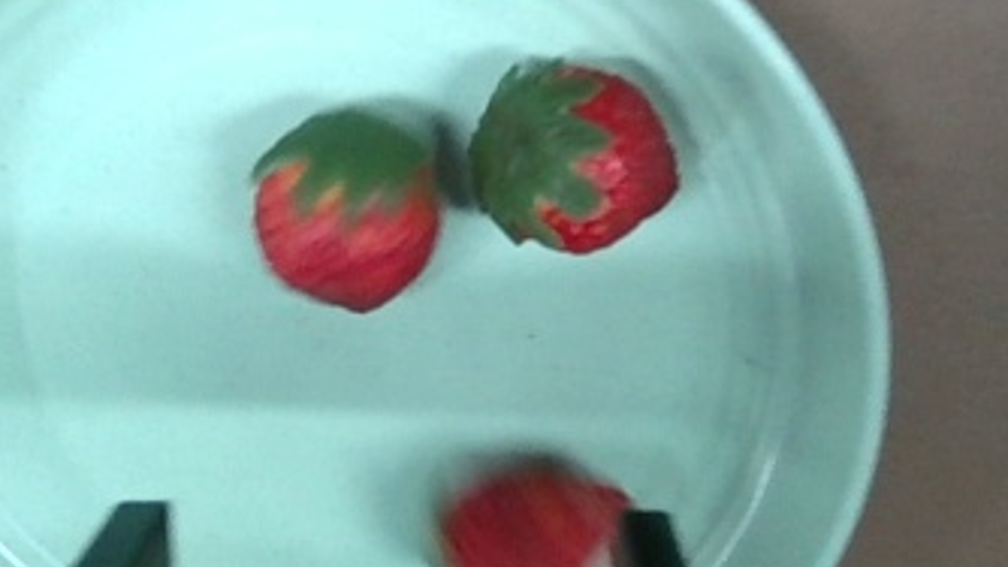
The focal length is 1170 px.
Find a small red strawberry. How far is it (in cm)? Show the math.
Pixel: (571, 158)
Edge pixels: (475, 136), (676, 181)
Span in the image = sqrt((676 - 475)^2 + (181 - 136)^2) = 206 px
Real span: about 3.3 cm
Depth = focal length * real span / span in the image = 1170 * 3.3 / 206 = 18.7 cm
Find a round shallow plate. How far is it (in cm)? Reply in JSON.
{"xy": [10, 315], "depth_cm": 22.1}
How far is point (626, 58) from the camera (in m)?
0.195
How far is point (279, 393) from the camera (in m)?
0.225
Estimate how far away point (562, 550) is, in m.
0.216
